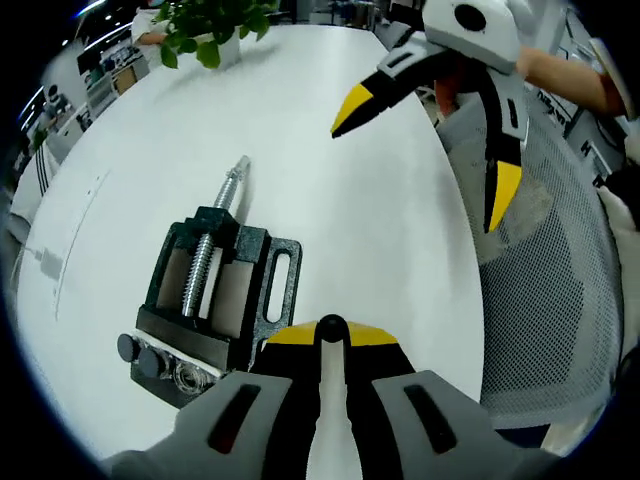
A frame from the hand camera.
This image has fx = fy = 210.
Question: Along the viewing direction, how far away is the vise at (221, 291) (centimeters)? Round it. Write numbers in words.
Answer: thirteen centimetres

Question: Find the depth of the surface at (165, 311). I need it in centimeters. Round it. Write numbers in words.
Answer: ten centimetres

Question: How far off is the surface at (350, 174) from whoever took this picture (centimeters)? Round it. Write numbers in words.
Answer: twenty-two centimetres

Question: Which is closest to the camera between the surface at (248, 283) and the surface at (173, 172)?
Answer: the surface at (248, 283)

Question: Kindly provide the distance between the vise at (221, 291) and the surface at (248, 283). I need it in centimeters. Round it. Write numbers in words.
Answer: two centimetres

